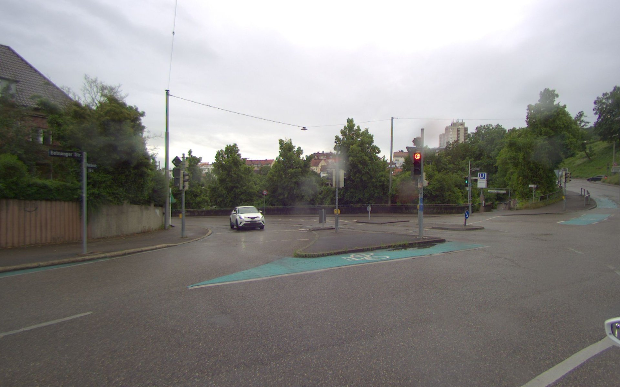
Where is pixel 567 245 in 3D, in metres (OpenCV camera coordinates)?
(7.89, 1.47, 9.85)

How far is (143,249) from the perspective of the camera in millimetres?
10704

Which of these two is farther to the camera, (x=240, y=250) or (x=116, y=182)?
(x=116, y=182)

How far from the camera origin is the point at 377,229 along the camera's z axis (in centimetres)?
1472

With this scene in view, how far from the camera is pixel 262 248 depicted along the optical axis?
10.4 m

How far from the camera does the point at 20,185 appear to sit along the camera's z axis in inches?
430

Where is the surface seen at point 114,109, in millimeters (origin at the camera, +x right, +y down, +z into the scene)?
(-7958, -3343, 12757)

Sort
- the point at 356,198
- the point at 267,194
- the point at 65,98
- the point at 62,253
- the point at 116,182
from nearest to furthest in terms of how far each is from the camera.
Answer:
1. the point at 62,253
2. the point at 65,98
3. the point at 116,182
4. the point at 356,198
5. the point at 267,194

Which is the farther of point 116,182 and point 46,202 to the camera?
point 116,182

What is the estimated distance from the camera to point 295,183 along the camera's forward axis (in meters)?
39.2

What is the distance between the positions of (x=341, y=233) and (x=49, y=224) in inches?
441

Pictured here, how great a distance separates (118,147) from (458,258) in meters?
13.7

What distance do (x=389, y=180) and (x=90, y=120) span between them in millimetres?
26068

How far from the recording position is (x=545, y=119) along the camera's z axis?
1306 inches

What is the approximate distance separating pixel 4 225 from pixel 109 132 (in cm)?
486

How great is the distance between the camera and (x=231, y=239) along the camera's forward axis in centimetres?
1365

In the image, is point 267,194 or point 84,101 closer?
point 84,101

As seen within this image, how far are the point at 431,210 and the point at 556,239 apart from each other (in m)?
19.0

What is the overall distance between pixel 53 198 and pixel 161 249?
525 cm

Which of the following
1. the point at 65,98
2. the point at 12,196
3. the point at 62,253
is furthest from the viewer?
the point at 65,98

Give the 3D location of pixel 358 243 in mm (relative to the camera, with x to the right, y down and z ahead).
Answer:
(1500, 1462, 10214)

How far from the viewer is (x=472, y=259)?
25.7 ft

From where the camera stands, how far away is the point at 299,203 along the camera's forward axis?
39558 mm
